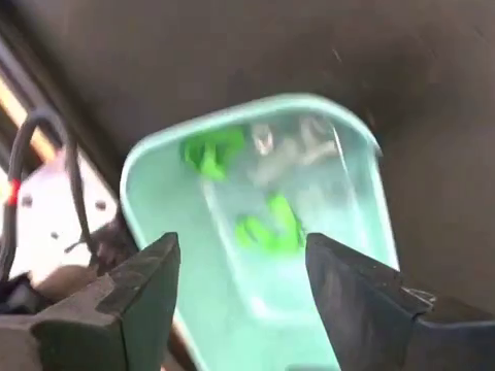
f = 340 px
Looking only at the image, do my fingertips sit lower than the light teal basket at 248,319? No.
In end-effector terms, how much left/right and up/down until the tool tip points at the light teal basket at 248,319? Right by 0.011 m / down by 0.091 m.
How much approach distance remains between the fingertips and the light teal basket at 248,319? 0.070 m.
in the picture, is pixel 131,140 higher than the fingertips Yes.
